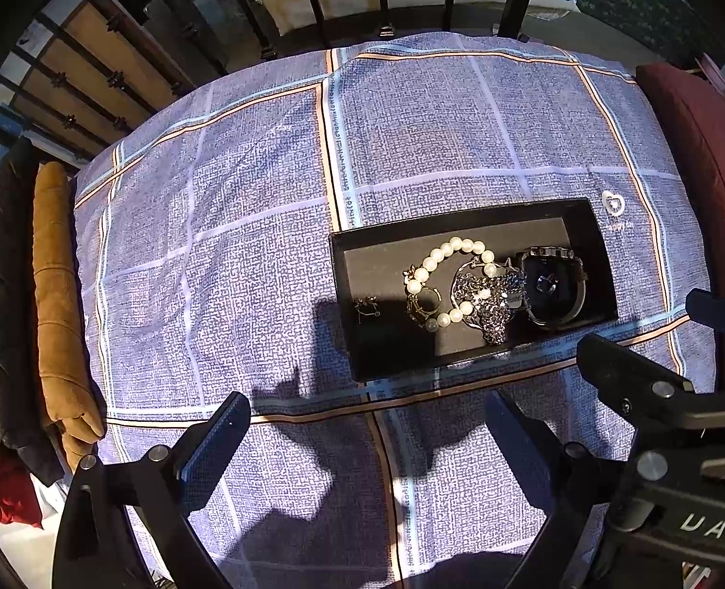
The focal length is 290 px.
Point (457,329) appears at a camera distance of 21 cm.
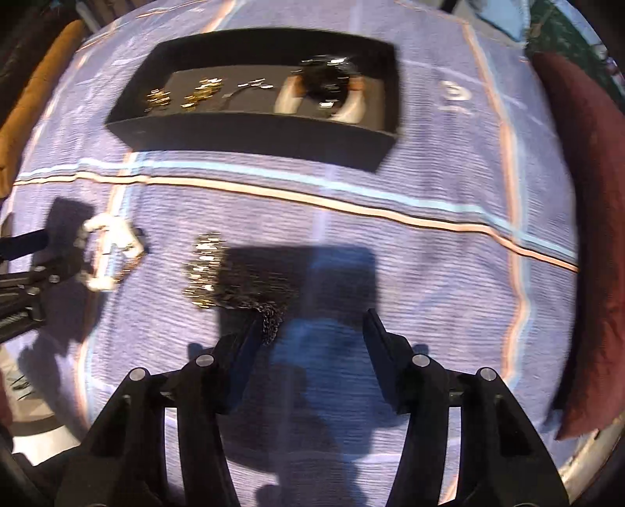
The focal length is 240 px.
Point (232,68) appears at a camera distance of 16 cm.
